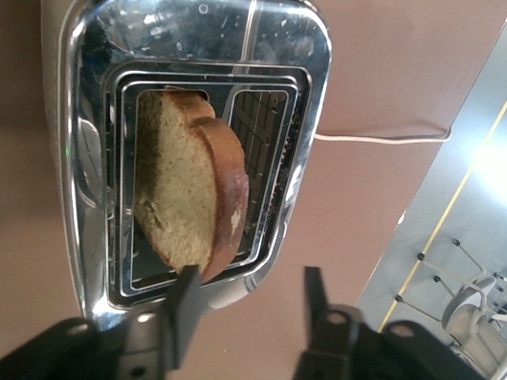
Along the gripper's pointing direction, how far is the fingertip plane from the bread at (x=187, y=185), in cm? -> 3.2 cm.
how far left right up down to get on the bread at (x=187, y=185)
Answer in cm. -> Left: 3.6 cm, up: 4.0 cm.
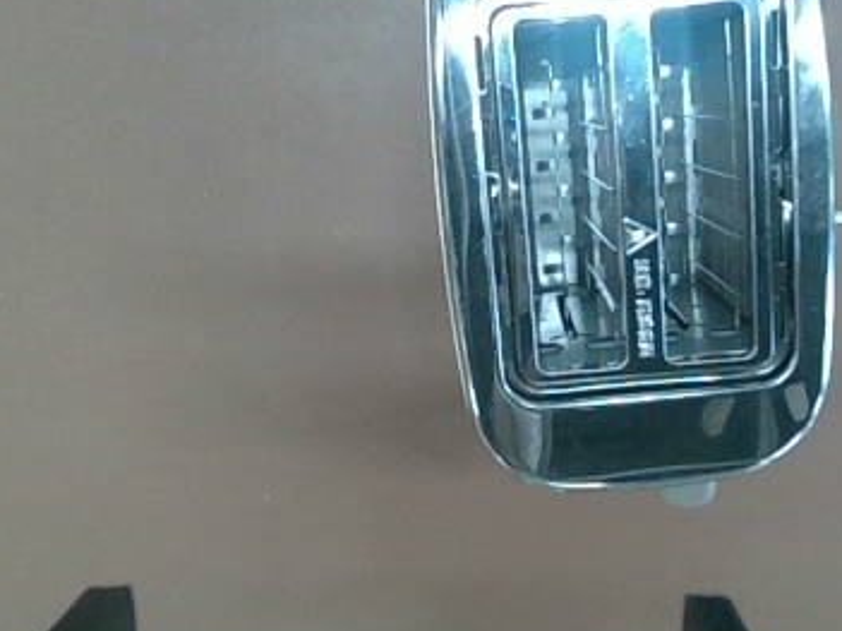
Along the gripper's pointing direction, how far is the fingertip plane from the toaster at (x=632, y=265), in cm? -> 21.2 cm.
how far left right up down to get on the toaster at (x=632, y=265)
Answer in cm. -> Right: 7.4 cm, up: 4.0 cm.
